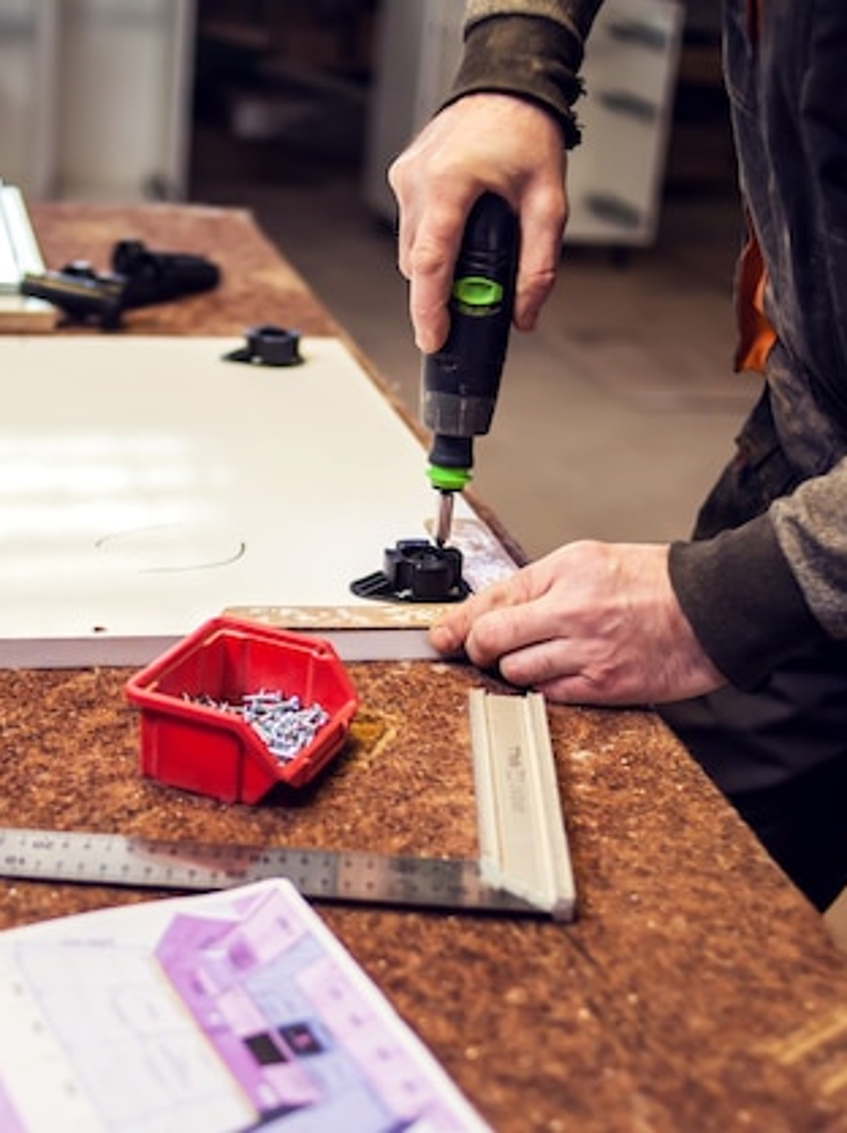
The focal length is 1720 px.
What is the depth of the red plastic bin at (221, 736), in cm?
93.8
